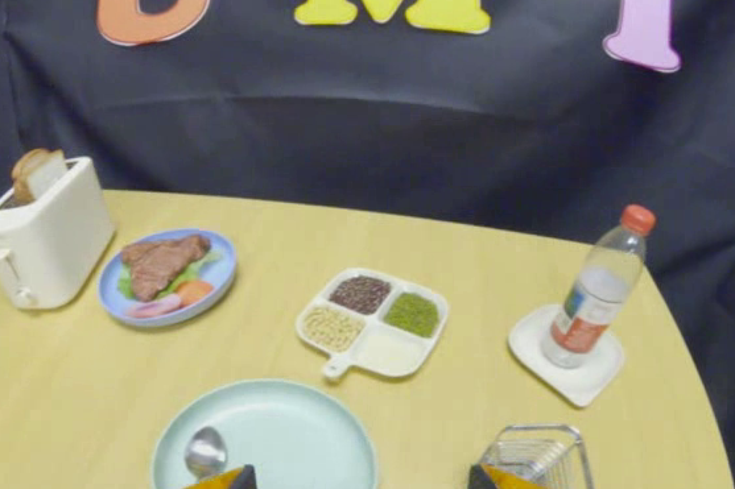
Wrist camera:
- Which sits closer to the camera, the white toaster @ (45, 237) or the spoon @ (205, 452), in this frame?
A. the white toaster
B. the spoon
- B.
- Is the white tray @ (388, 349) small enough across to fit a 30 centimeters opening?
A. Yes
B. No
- A.
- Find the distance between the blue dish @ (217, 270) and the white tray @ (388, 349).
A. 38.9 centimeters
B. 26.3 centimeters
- B.
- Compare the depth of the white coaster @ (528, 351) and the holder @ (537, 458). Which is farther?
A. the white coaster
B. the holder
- A.
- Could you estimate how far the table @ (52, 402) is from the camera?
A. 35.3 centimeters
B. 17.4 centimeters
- A.
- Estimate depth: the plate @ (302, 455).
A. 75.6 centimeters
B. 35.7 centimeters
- B.
